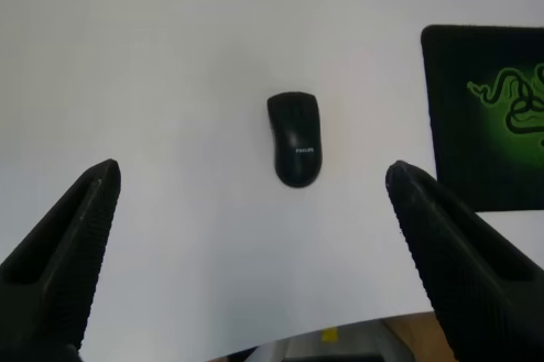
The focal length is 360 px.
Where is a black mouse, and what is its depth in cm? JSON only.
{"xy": [292, 107], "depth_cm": 39.6}
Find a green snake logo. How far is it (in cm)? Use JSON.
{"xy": [532, 97], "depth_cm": 46.8}
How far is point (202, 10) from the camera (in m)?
0.439
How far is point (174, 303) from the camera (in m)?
0.383
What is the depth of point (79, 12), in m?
0.423
